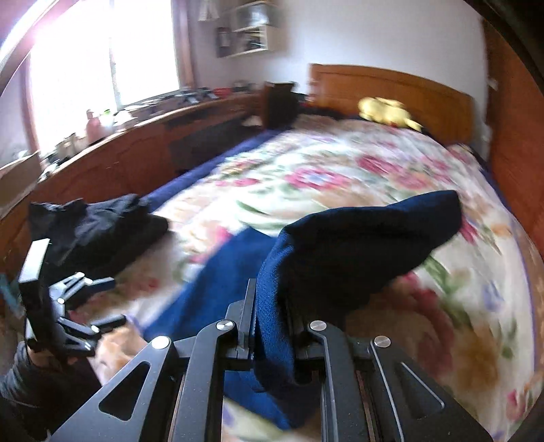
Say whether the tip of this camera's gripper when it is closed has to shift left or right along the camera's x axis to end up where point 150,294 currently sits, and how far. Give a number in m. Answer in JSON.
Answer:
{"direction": "left", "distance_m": 0.208}

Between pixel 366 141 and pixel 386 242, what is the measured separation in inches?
41.01

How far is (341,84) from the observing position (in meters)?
1.164

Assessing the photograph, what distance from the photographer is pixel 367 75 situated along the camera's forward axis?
41.29 inches

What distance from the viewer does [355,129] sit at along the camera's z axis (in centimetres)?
105.4

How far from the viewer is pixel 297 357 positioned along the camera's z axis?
0.068m

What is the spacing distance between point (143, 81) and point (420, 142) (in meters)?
1.960

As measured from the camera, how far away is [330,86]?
3.959 ft

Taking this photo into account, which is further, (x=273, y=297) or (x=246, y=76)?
(x=246, y=76)

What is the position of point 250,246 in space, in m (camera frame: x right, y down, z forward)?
(-0.036, 0.030, 0.398)

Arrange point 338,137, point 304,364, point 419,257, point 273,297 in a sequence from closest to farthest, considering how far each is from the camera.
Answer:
point 304,364
point 273,297
point 419,257
point 338,137

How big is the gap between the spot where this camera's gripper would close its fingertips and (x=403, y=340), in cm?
27.1

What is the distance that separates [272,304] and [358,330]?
24.6 centimetres

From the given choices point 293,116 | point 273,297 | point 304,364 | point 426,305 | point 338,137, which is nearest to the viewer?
point 304,364

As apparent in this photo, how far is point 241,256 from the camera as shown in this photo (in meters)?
0.376

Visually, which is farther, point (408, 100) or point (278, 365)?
point (408, 100)

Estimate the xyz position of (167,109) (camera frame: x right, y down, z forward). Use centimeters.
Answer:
(-71.7, -85.1, 116.8)

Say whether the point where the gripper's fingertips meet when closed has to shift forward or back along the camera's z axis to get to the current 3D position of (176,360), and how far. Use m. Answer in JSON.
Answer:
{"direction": "back", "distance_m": 0.068}

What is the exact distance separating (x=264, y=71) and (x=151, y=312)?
1.882 m

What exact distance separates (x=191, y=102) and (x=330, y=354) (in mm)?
1619

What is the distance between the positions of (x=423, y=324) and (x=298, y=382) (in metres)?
0.326

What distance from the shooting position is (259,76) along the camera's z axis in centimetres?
147.0

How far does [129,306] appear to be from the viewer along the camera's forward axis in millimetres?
288

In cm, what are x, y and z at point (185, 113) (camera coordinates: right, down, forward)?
(-50.6, -70.6, 105.6)

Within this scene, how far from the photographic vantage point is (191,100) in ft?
4.018

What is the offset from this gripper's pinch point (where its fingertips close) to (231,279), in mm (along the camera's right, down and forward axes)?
(-63, 44, 203)

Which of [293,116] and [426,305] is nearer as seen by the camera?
[426,305]
